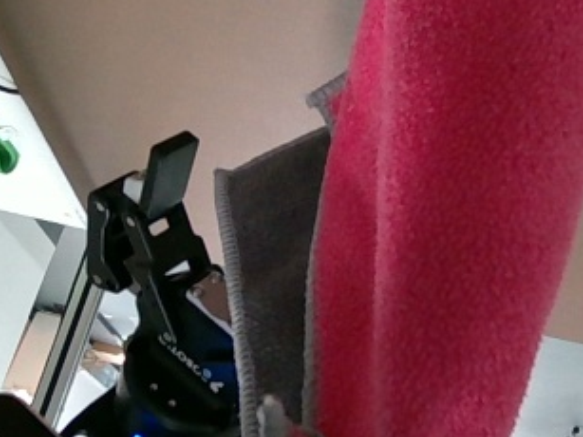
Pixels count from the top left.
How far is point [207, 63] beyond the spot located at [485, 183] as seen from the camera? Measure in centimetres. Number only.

62.4

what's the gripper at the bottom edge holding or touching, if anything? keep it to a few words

looks like a two-sided fabric cloth

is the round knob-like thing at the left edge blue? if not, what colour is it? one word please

green

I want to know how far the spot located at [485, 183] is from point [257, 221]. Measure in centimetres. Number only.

7.9

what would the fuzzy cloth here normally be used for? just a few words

wiping or drying things

